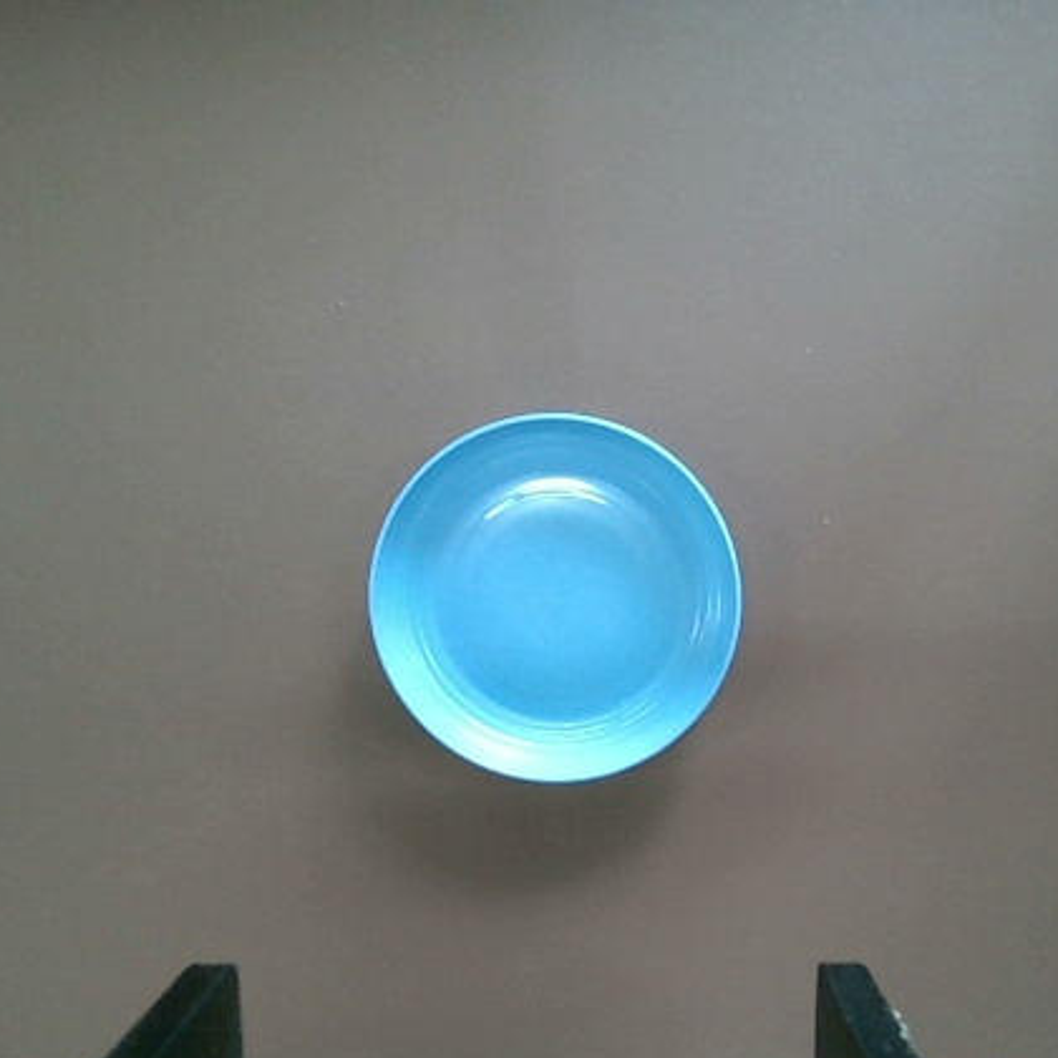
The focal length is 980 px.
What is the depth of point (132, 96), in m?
0.505
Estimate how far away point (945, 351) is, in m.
0.524
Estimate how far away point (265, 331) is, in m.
0.522
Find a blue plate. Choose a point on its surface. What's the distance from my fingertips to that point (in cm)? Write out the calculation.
Where the fingertips would meet: at (530, 984), depth ~ 16.4 cm
Blue plate: at (552, 565), depth ~ 53.5 cm
Forward = object depth - fingertip depth = 53.5 - 16.4 = 37.1 cm
Right of the fingertips ~ -1.1 cm
Down from the fingertips ~ -9.0 cm
Distance = sqrt(forward**2 + right**2 + down**2) = sqrt(37.1**2 + (-1.1)**2 + (-9.0)**2) = 38.2 cm
